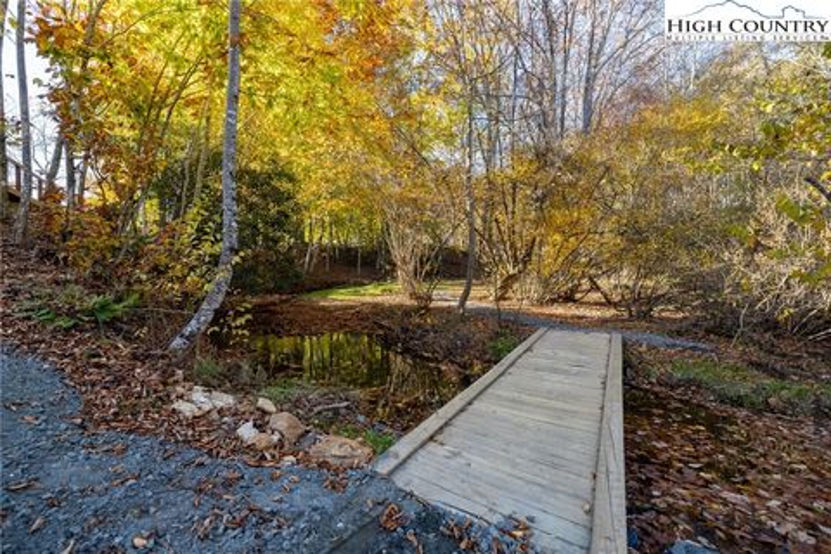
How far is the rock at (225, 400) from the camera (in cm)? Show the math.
Edge pixels: (211, 399), (237, 401)
Physical size ≈ 23.3 cm
Size in pixels = √((237 - 211)² + (401 - 399)²) = 26 px
Focal length ≈ 400 px
Distance = focal length · physical size / size in pixels = 400 · 23.3 / 26 = 358.5 cm
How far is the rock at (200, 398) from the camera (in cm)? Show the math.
Edge pixels: (193, 387), (212, 409)
Physical size ≈ 25.0 cm
Size in pixels = √((212 - 193)² + (409 - 387)²) = 29 px
Distance = focal length · physical size / size in pixels = 400 · 25.0 / 29 = 344.8 cm
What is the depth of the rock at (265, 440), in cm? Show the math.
Edge pixels: (251, 441), (278, 441)
Physical size ≈ 19.8 cm
Size in pixels = 278 - 251 = 27 px
Distance = focal length · physical size / size in pixels = 400 · 19.8 / 27 = 293.3 cm
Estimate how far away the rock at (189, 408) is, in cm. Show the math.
Edge pixels: (173, 402), (202, 414)
Physical size ≈ 25.8 cm
Size in pixels = √((202 - 173)² + (414 - 402)²) = 31 px
Distance = focal length · physical size / size in pixels = 400 · 25.8 / 31 = 332.9 cm
